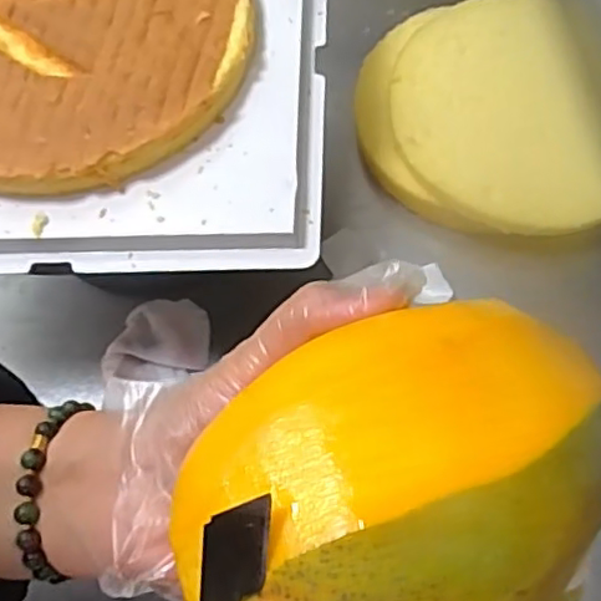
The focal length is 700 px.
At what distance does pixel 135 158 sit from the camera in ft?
1.510

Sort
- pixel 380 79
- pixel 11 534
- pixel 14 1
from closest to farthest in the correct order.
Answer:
pixel 11 534 → pixel 14 1 → pixel 380 79

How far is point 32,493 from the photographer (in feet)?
0.883

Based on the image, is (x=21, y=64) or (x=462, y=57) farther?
(x=462, y=57)

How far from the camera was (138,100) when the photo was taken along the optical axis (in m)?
0.468

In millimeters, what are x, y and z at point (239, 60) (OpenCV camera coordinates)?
(-33, -146, 489)

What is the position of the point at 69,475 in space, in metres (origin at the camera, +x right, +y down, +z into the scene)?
(-0.083, 0.066, 0.267)

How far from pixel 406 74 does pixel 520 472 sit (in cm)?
53.1

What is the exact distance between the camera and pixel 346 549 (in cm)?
16.3

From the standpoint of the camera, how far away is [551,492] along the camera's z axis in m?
0.174

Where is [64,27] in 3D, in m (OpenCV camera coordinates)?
(-0.141, -0.163, 0.507)

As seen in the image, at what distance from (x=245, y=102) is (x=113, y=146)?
0.091 metres

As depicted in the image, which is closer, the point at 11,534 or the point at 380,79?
the point at 11,534

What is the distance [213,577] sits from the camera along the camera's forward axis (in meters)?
0.174

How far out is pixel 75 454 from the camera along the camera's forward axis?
270 mm

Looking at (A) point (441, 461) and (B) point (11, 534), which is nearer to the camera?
(A) point (441, 461)

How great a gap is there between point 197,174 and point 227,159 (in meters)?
0.021

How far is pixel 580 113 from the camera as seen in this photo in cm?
60.9

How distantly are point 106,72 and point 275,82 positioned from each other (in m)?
0.102

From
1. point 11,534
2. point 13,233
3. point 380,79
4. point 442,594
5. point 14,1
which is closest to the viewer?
point 442,594

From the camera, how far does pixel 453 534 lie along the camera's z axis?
0.162 metres

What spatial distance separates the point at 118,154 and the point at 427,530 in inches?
13.69
